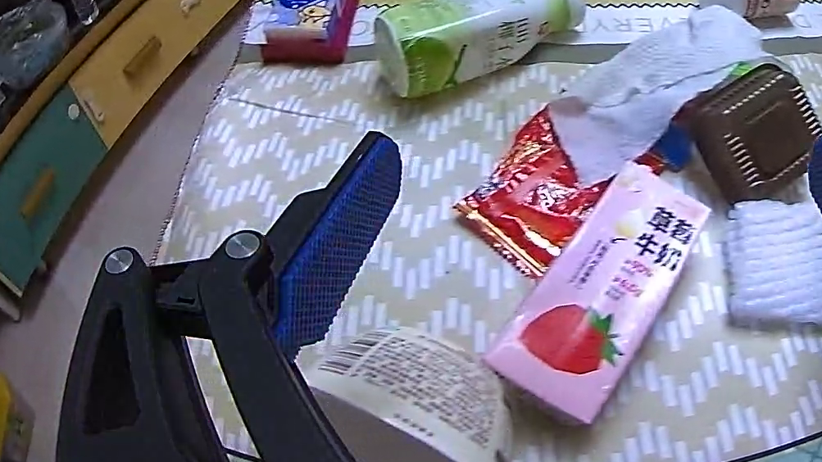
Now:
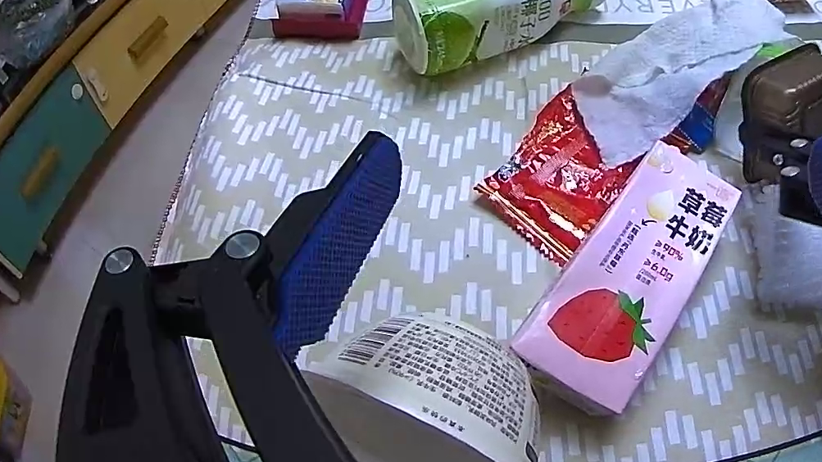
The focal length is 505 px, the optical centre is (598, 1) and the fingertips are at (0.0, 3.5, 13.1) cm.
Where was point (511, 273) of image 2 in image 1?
[489, 288]
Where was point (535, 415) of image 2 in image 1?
[506, 424]
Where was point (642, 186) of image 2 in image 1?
[611, 205]
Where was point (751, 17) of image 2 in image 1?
[726, 36]
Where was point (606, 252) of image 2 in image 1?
[576, 269]
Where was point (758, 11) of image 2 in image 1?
[732, 30]
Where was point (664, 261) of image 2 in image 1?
[633, 278]
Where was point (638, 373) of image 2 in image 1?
[606, 385]
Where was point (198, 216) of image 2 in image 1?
[192, 236]
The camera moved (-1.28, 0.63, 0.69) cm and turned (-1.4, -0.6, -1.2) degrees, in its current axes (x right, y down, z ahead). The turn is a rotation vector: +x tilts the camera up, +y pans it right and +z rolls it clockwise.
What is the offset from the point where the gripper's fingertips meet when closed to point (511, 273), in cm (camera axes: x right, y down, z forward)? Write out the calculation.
In image 1: (489, 288)
Lens distortion: too large to triangulate
Depth by eye ~ 21.3 cm
Right of the camera ~ -4.1 cm
Down from the camera ~ 12.9 cm
Offset = (right, down, depth) - fingertips = (-4.1, 12.9, 21.3) - (0.0, 3.5, 13.1) = (-4.1, 9.4, 8.2) cm
If I closed now, would that point be between the fingertips? no
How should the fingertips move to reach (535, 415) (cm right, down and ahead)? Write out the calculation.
In image 1: (506, 424)
Lens distortion: too large to triangulate
Depth by eye ~ 12.5 cm
Right of the camera ~ -2.1 cm
Down from the camera ~ 13.8 cm
Offset = (right, down, depth) - fingertips = (-2.1, 13.8, 12.5) - (0.0, 3.5, 13.1) = (-2.1, 10.3, -0.6) cm
If I closed now, would that point be between the fingertips? no
